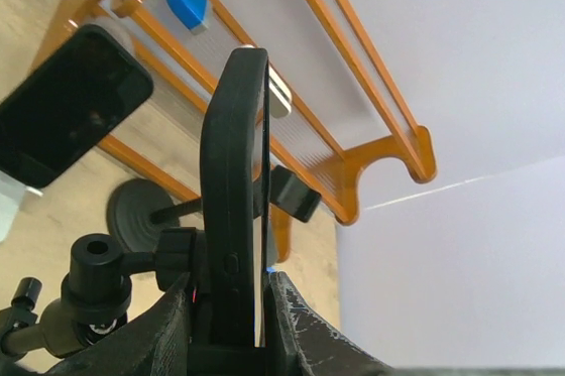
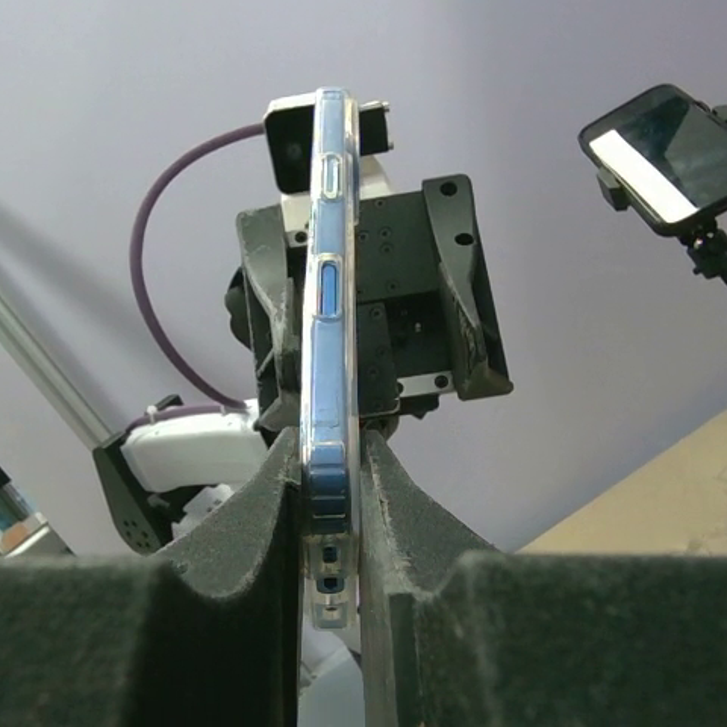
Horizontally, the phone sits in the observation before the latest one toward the left.
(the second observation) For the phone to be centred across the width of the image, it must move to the left.
